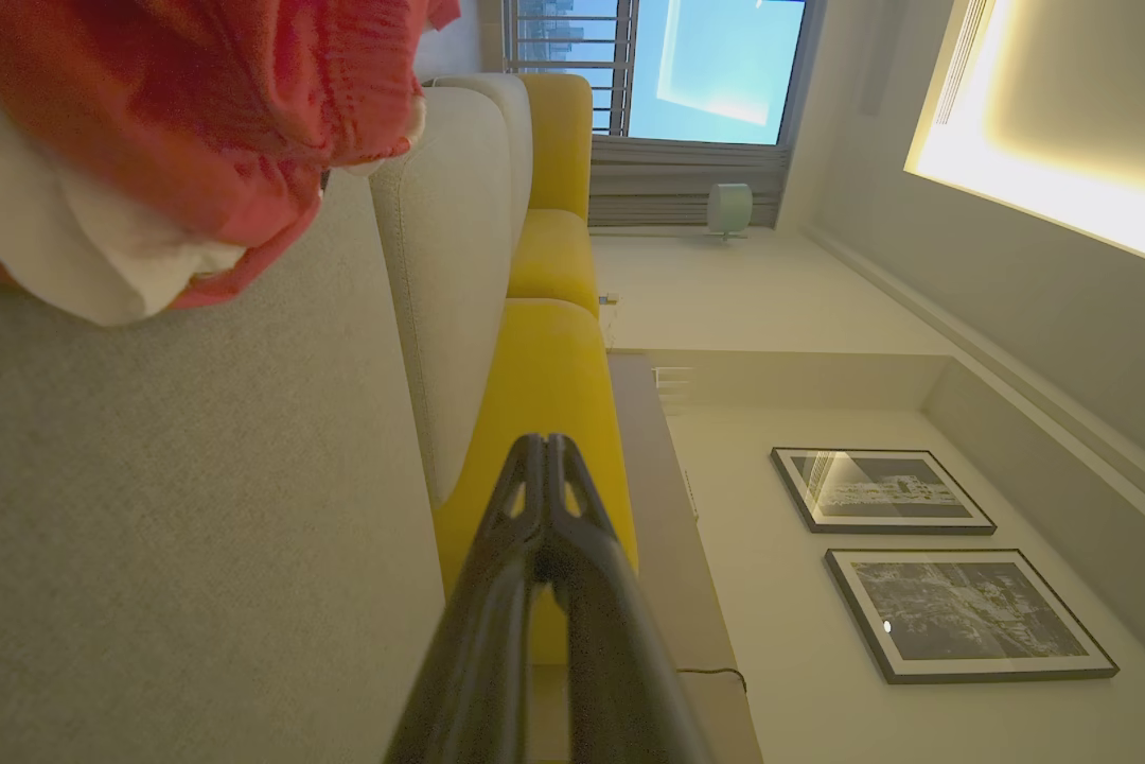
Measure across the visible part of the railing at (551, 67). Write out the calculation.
Actual size ≈ 86.4 cm
Endpoints: (507, 67), (633, 67)
Size in pixels = 633 − 507 = 126 px
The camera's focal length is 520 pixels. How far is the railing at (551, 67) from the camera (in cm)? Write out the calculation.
Depth = focal length × actual size ÷ size in pixels = 520 × 86.4 ÷ 126 = 356.6 cm
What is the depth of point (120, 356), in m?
0.152
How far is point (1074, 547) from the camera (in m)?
1.567
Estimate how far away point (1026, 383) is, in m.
1.924
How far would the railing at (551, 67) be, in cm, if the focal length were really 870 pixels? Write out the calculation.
Depth = focal length × actual size ÷ size in pixels = 870 × 86.4 ÷ 126 = 596.6 cm
